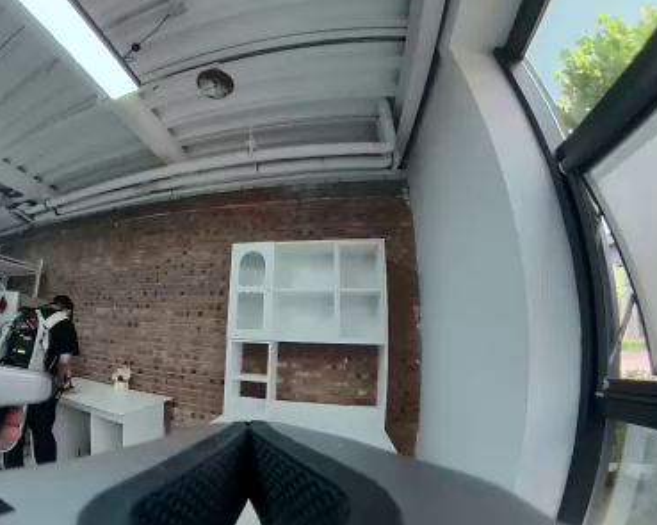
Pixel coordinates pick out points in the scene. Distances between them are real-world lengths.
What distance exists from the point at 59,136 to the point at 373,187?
2821 millimetres

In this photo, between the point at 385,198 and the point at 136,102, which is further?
the point at 385,198

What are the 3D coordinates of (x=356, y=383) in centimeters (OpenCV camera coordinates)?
(22.6, 83.6, 178.8)

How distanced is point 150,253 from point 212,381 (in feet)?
4.27

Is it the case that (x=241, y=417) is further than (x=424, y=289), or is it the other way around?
(x=424, y=289)

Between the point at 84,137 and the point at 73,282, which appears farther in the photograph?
the point at 73,282

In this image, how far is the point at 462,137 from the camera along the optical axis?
1.24 m

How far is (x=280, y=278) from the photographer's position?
1.82m

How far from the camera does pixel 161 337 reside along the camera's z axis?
1.85 m

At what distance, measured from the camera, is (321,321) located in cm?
182.6

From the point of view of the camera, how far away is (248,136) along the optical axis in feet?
6.90

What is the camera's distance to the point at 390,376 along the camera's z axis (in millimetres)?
1807

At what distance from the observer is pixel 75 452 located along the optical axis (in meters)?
1.15

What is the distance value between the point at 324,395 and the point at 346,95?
2128mm

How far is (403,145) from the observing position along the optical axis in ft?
6.60

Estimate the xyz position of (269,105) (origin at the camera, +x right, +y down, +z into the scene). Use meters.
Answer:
(-0.380, -1.166, 1.820)

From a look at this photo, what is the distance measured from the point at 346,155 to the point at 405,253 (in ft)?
2.73

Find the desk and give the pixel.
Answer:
[307, 335]
